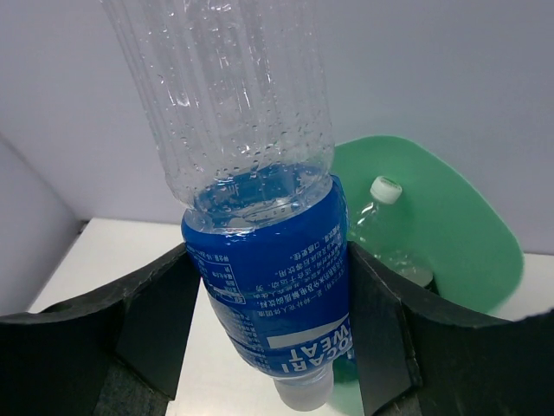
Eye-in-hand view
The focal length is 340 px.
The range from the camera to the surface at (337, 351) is 13.4 cm.
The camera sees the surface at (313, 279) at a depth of 11.5 cm.
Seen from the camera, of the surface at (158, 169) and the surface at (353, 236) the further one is the surface at (158, 169).
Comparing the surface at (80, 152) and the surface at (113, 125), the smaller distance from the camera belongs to the surface at (113, 125).
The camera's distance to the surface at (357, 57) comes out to 32.3 cm.
